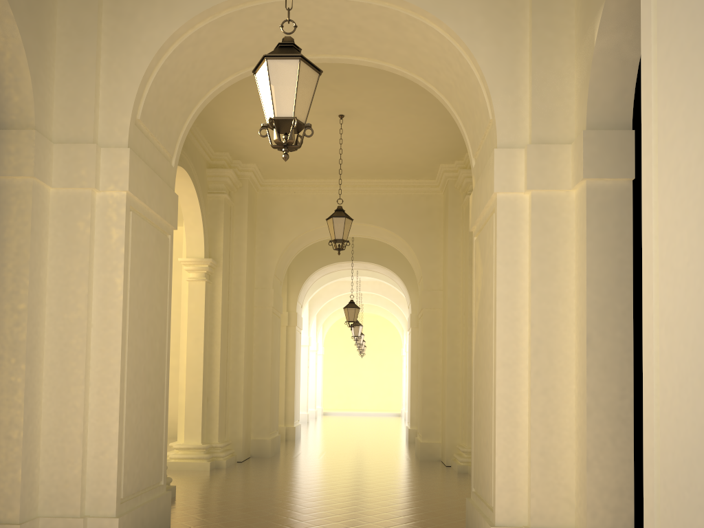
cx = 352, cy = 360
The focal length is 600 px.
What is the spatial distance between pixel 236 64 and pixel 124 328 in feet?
11.3

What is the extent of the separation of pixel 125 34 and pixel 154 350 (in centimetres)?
320

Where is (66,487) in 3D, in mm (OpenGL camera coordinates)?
(-2696, -1199, -5682)

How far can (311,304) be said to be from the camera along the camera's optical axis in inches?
1104

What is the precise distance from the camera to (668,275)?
7.79 feet

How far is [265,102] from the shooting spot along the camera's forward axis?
4.25 metres

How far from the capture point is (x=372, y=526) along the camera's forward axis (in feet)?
24.1

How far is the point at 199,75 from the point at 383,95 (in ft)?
13.8

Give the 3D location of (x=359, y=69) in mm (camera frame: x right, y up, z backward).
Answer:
(122, 4485, -9303)

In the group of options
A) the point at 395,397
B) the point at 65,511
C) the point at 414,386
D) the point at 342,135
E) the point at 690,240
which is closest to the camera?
the point at 690,240

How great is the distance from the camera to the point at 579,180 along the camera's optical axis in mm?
5393

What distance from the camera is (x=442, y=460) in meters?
13.8

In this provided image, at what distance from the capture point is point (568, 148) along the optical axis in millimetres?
5622

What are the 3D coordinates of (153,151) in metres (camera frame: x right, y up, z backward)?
(-2.16, 2.27, -6.57)

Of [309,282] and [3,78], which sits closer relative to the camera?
[3,78]

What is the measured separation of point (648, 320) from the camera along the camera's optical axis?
254 cm

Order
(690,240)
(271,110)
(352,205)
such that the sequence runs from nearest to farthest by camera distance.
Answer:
(690,240)
(271,110)
(352,205)

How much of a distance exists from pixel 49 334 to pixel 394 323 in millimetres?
30330

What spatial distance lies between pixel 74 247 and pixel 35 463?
2.07 metres

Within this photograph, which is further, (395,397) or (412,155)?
(395,397)

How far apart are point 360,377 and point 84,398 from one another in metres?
35.3

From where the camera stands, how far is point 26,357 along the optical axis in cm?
546

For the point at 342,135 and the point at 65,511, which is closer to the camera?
the point at 65,511
